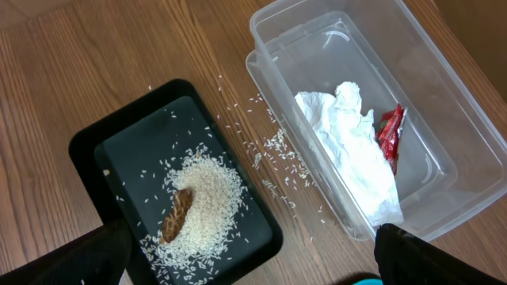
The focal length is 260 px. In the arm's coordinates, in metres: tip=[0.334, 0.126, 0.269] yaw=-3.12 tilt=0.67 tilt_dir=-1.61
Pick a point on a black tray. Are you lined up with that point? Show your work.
Black tray: at (122, 145)
Going straight down, the gripper lands at: (243, 207)
Offset right in the picture: about -0.180 m
Offset up in the picture: about 0.088 m
Picture right, in the arm's axes = (cos(yaw), sin(yaw)) = (cos(-3.12), sin(-3.12)) = (-1.000, -0.022)
Picture up, in the arm's axes = (-sin(yaw), cos(yaw)) = (0.022, -1.000)
Move = offset right * picture right + offset up * picture up = -0.180 * (-1.000, -0.022) + 0.088 * (0.022, -1.000) = (0.182, -0.084) m
Target = tip + move = (0.334, 0.126) + (0.182, -0.084) = (0.516, 0.042) m
Length of the move = sqrt(0.182^2 + (-0.084)^2) = 0.200 m
Lined up (within 0.02 m)? 0.200 >= 0.02, so no
